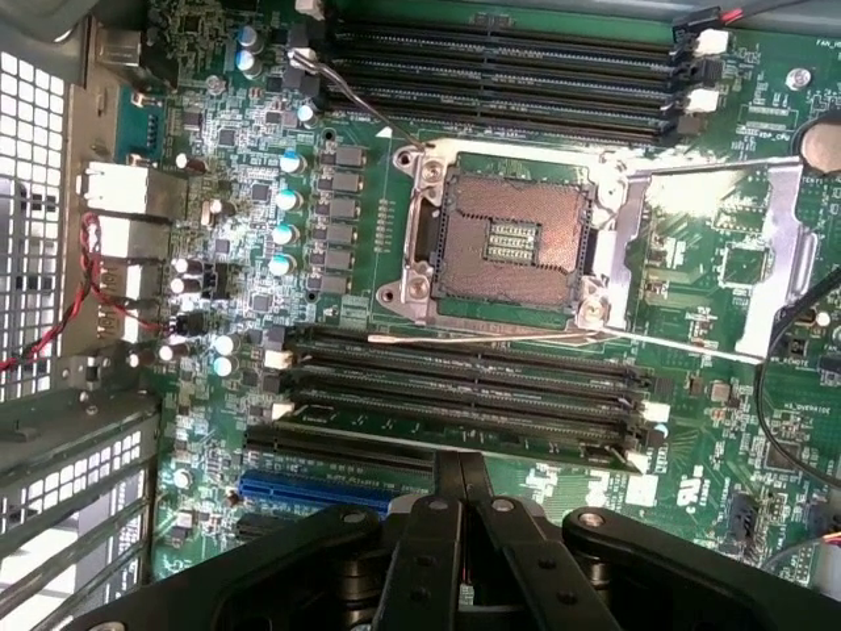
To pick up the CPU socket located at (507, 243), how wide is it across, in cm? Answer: Best guess: 6 centimetres.
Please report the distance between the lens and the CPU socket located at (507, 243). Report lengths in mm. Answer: Somewhere near 209 millimetres.
